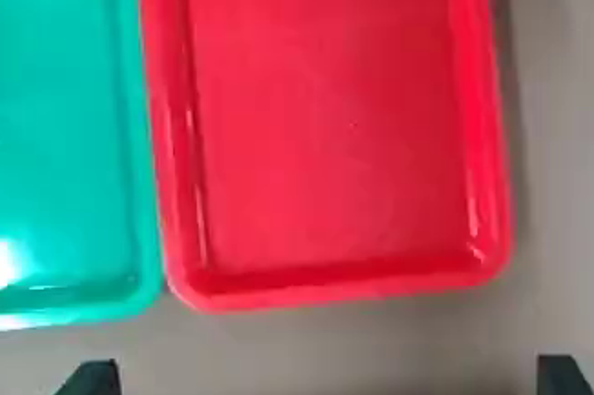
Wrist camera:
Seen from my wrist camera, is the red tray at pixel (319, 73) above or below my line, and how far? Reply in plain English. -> In the gripper frame, the red tray at pixel (319, 73)'s up/down displacement from the approach line is 3.9 cm up.
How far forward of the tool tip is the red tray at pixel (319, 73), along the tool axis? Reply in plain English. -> The red tray at pixel (319, 73) lies ahead of the gripper tips, along the gripper axis, by 41.2 cm.
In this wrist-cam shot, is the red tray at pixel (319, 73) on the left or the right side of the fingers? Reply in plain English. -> For alignment with the red tray at pixel (319, 73), the direction of travel is left.
